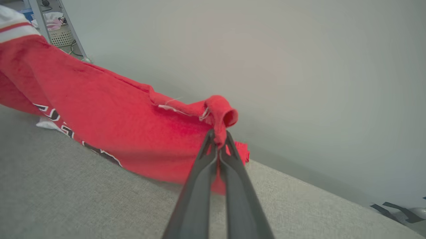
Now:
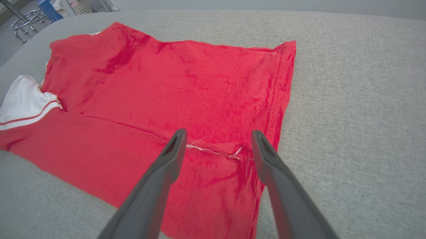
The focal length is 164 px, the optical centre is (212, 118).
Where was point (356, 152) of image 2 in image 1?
out of view
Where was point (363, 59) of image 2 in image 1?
out of view
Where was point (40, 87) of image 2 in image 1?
out of view
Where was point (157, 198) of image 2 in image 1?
on the gripper
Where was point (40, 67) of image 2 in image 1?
out of view
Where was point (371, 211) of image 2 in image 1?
out of view
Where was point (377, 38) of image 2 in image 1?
out of view
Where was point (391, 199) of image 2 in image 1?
out of view
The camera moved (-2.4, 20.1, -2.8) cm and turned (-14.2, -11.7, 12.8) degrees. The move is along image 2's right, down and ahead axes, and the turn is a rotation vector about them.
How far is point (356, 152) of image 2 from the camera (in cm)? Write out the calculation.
Same point in image 1: out of view, so can't triangulate
Depth by eye ≈ 14.9 cm
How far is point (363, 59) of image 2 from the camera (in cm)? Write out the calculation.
Same point in image 1: out of view, so can't triangulate
Depth by eye ≈ 19.8 cm
